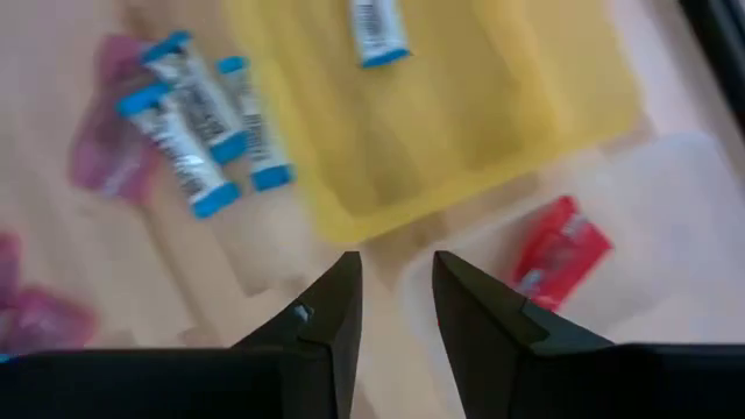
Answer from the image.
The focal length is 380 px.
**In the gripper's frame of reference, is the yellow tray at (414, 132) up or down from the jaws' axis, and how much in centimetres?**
1.2 up

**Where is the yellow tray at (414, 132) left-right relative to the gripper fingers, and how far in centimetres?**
2.1 to the right

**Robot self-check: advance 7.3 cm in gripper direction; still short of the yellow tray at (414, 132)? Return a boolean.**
true

